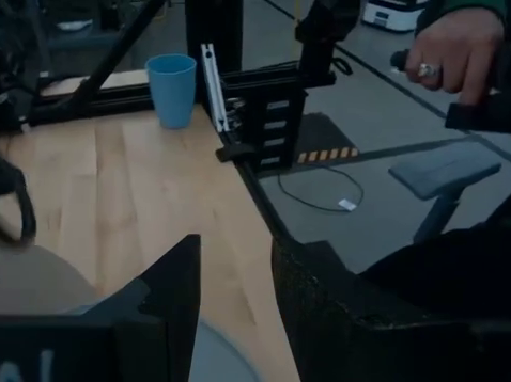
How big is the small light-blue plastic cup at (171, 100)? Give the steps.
True size ≈ 12.0 cm
Edges: (171, 54), (171, 128)
Size in the image = 128 - 54 = 74 px
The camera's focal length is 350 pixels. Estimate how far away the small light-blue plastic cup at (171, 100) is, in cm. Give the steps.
Depth = focal length · true size / size in the image = 350 · 12.0 / 74 = 56.8 cm
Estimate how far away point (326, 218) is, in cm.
167.6
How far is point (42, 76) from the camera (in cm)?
72.3
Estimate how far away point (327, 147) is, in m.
2.12
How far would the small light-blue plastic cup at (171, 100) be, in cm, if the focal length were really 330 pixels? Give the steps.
Depth = focal length · true size / size in the image = 330 · 12.0 / 74 = 53.5 cm
